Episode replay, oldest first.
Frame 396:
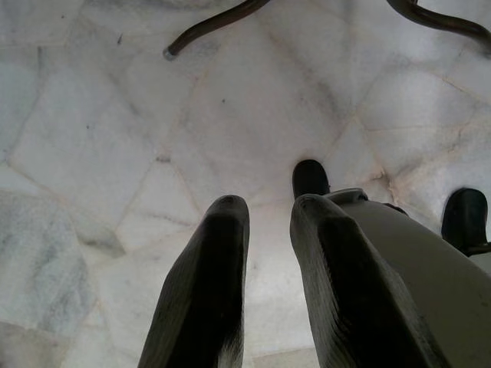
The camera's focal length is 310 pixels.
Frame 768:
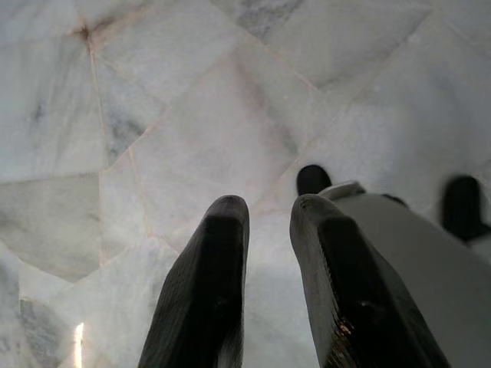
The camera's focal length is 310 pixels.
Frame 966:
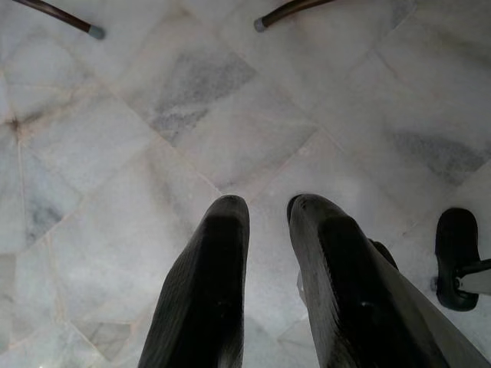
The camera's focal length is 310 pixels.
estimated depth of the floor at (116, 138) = 73.2 cm
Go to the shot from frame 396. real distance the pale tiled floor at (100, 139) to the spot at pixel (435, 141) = 72.8 cm
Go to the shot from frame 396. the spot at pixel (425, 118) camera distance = 62.4 cm
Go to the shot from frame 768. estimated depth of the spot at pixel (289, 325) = 68.4 cm
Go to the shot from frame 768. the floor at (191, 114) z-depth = 69.1 cm
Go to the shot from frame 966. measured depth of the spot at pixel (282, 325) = 66.2 cm
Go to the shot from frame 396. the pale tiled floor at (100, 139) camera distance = 72.0 cm
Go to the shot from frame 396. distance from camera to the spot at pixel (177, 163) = 69.4 cm
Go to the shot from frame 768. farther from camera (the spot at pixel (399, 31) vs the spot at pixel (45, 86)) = The spot at pixel (45, 86)
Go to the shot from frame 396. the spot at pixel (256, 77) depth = 66.0 cm
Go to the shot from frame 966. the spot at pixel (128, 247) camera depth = 72.0 cm
